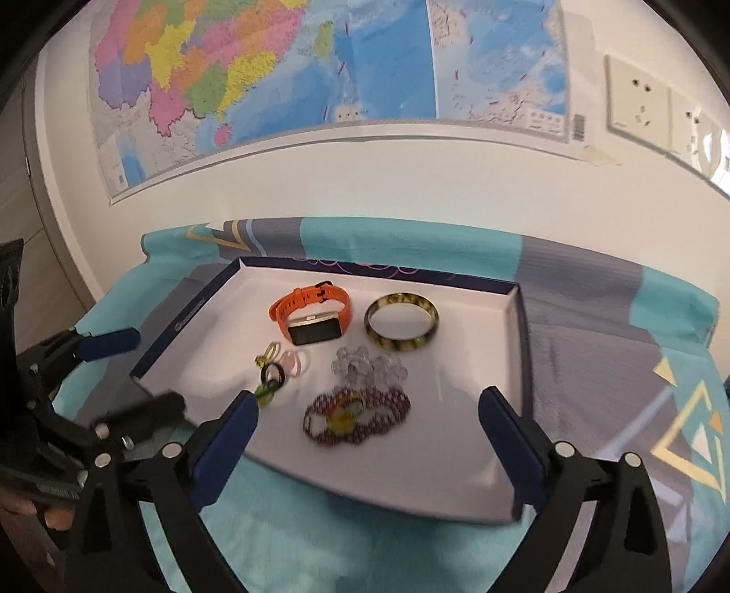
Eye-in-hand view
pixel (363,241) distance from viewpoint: 0.307m.
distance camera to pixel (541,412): 0.157m.
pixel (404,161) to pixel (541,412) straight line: 0.259m.
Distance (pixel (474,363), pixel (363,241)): 0.183m.
